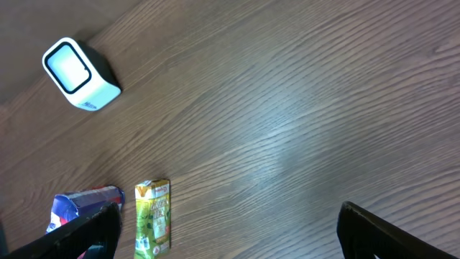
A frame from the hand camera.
The horizontal offset in the image from the tool tip to the pale green packet at <152, 190> is 13 centimetres to the left.
The fingertips would come level with the small barcode at <142, 245> after a forward move of 20 centimetres.
The arm's lateral step to align the jaws with the small barcode at <142, 245> is 15 centimetres to the left.
